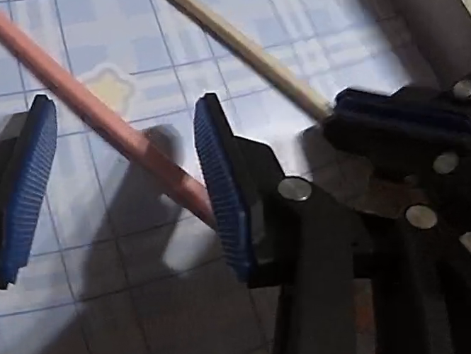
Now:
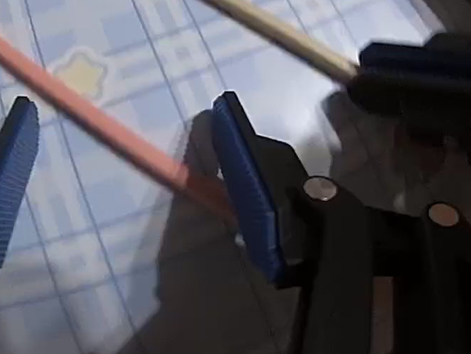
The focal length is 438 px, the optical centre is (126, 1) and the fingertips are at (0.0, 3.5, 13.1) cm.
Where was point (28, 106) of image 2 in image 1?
[48, 104]
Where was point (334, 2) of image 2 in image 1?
[329, 57]
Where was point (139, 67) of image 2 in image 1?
[163, 91]
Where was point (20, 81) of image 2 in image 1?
[48, 87]
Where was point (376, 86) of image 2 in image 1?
[349, 127]
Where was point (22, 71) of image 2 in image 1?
[51, 78]
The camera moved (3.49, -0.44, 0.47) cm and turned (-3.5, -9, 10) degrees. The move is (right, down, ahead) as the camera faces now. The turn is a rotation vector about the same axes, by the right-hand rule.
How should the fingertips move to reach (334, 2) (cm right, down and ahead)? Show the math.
Same point in image 1: (329, 57)
Lens distortion: significant, but it mostly cancels in the depth
Without the rotation = (329, 57) rotated by (3.5, 9, -10) degrees = (424, -12)
Parallax in x = 424 - 334 = 90 px
Pixels from centre = 424 - 126 = 298 px
Depth = (focal length × move right - pixels from centre × move ahead) / parallax = (438 × 3.49 - 298 × 0.47) / 90 = (1528.62 - 140.06) / 90 = 1388.56 / 90 = 15.4 cm
Right of the camera ≈ 8.0 cm
Down from the camera ≈ 0.0 cm
From the fingertips = (right, down, depth) - fingertips = (8.0, 0.0, 15.4) - (0.0, 3.5, 13.1) = (8.0, -3.5, 2.3) cm
Between the fingers? no
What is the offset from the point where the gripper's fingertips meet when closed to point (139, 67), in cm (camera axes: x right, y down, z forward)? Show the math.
Same point in image 1: (163, 91)
Lens distortion: small
Without the rotation = (163, 91) rotated by (3.5, 9, -10) degrees = (246, 52)
Parallax in x = 246 - 139 = 107 px
Pixels from centre = 246 - 126 = 120 px
Depth = (focal length × move right - pixels from centre × move ahead) / parallax = (438 × 3.49 - 120 × 0.47) / 107 = (1528.62 - 56.4) / 107 = 1472.22 / 107 = 13.8 cm
Right of the camera = (x - centre x) × depth / focal length = (139 - 126) × 13.8 / 438 = 0.4 cm
Down from the camera = (y - centre y) × depth / focal length = (67 - 1) × 13.8 / 438 = 2.1 cm
From the fingertips = (right, down, depth) - fingertips = (0.4, 2.1, 13.8) - (0.0, 3.5, 13.1) = (0.4, -1.4, 0.7) cm
Between the fingers? maybe
